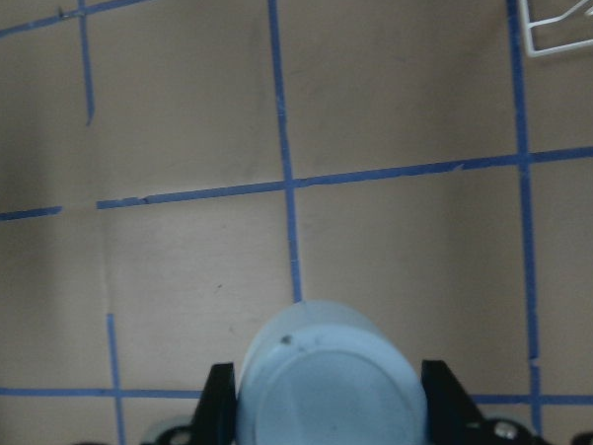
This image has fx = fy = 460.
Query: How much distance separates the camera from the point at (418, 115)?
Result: 0.469 m
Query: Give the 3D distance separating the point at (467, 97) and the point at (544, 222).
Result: 0.144 m
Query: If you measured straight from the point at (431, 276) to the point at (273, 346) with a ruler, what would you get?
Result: 0.370 m
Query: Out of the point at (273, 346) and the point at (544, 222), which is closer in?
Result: The point at (273, 346)
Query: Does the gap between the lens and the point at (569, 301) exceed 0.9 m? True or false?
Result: False
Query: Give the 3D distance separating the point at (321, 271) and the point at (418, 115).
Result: 0.194 m
